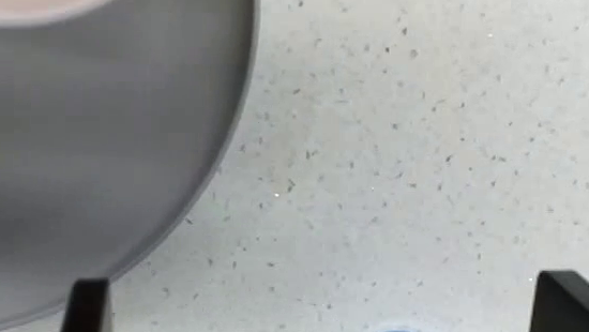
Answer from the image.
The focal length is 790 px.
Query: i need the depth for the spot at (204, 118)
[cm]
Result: 31.5
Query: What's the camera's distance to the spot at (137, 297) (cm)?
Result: 34.3
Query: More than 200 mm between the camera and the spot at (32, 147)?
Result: yes
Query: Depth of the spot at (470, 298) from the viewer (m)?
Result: 0.384
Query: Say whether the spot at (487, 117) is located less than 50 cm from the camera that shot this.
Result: yes
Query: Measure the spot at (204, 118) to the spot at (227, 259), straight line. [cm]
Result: 6.9
